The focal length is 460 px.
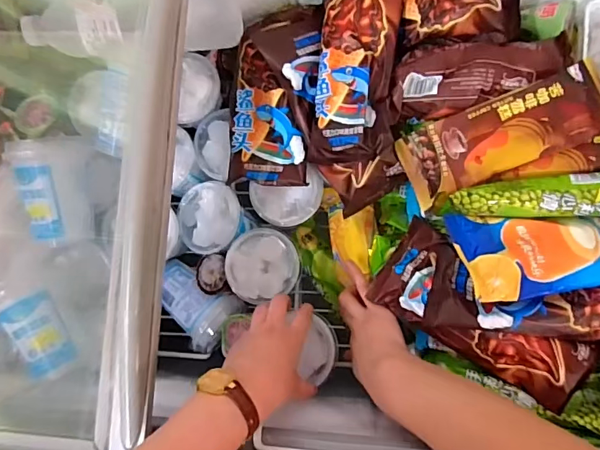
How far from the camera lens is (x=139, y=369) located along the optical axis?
14.87 inches

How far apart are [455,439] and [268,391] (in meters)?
0.152

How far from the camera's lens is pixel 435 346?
1.574ft

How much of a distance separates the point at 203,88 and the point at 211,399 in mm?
350

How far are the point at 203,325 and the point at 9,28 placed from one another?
405 millimetres

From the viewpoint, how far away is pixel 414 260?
48.0 cm

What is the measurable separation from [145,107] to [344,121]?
0.618ft

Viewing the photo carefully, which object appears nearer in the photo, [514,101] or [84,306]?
[514,101]

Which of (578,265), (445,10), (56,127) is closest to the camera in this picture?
(578,265)

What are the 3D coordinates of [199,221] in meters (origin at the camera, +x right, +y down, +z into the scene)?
(-0.121, -0.004, 0.567)

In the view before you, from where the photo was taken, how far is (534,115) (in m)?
0.436

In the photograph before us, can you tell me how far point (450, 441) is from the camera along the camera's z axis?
345 mm

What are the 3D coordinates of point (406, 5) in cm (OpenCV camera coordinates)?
(11.4, -23.2, 48.5)

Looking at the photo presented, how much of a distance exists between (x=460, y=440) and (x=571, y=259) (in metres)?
0.198

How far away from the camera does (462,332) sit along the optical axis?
0.445 metres

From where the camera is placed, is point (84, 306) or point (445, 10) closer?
point (445, 10)

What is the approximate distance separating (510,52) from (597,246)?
0.675 feet

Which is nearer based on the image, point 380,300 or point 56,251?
point 380,300

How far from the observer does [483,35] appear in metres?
0.460

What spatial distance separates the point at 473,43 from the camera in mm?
463

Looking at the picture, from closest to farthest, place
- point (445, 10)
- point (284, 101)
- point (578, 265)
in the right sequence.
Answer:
point (578, 265), point (445, 10), point (284, 101)

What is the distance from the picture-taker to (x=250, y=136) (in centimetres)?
53.2

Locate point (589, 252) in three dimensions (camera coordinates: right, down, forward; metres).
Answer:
(0.267, 0.025, 0.415)
